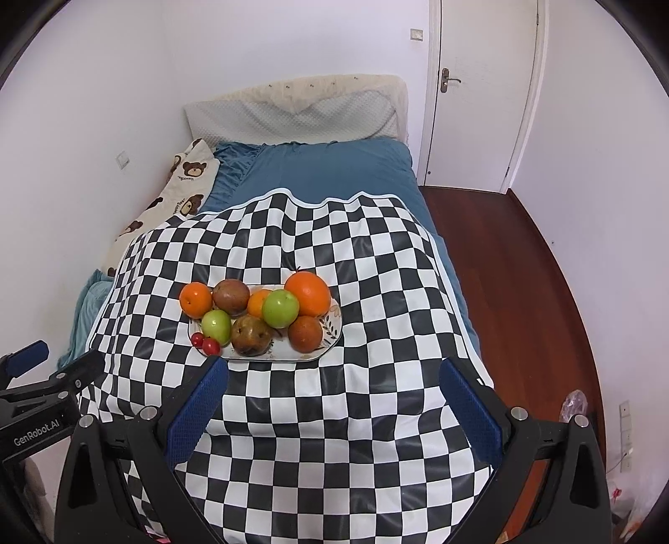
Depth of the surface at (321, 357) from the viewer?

40.4 centimetres

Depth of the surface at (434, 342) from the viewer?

38.9 centimetres

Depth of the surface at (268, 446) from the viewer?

35.9 centimetres

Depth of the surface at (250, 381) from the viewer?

37.8 centimetres

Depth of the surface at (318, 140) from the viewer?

153.5 centimetres

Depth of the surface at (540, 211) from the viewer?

151.6 centimetres

